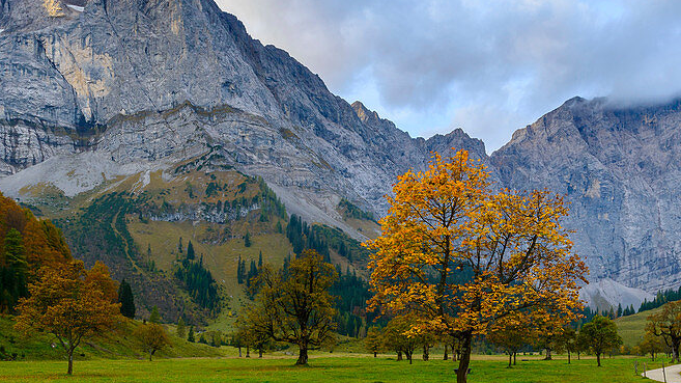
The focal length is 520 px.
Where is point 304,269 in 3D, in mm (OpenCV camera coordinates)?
(-5022, 11138, 74963)

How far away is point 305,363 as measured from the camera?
246 ft

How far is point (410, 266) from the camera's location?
30.0 metres

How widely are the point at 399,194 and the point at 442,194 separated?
244cm

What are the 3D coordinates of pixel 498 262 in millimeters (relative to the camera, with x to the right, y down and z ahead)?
(9425, 4208, 31037)

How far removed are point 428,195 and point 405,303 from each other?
627 centimetres

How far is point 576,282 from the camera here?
31.2 meters

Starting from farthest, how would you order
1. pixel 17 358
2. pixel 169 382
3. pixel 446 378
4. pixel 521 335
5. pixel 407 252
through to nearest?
pixel 17 358
pixel 446 378
pixel 169 382
pixel 521 335
pixel 407 252

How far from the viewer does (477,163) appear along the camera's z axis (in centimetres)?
3107

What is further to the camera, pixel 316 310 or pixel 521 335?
pixel 316 310

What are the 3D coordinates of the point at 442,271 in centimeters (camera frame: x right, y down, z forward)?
(601, 469, 3066)

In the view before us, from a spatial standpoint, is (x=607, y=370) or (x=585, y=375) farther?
(x=607, y=370)

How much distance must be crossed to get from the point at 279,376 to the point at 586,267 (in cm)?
3552

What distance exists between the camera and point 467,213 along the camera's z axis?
99.4 ft

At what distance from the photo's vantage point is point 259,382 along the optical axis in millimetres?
45169

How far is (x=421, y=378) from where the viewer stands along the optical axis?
5322cm

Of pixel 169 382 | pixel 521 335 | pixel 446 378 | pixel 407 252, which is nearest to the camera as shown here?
pixel 407 252

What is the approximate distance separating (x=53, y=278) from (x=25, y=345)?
22.8 metres

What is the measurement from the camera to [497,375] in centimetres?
6263

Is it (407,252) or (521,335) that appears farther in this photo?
(521,335)

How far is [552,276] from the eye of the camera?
28.7 meters

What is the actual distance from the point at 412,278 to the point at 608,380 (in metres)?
35.7

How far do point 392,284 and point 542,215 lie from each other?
31.5 ft
